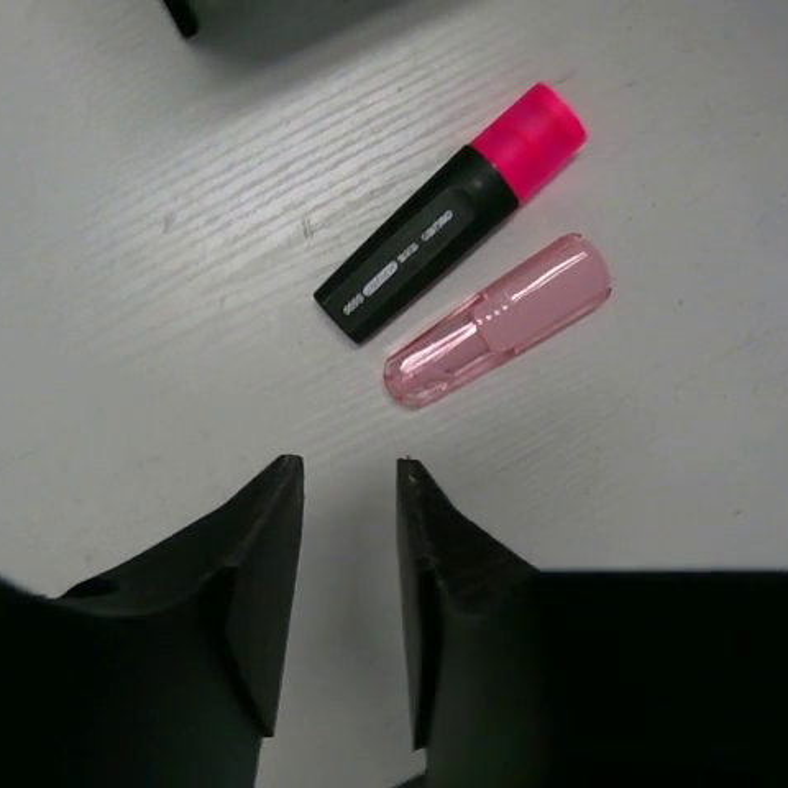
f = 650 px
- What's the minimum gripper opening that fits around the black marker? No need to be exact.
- 3 cm
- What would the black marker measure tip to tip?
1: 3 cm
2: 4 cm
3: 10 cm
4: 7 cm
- 3
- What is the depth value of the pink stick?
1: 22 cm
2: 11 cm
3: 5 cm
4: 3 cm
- 1
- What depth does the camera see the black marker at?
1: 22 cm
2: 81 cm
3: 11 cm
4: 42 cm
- 1
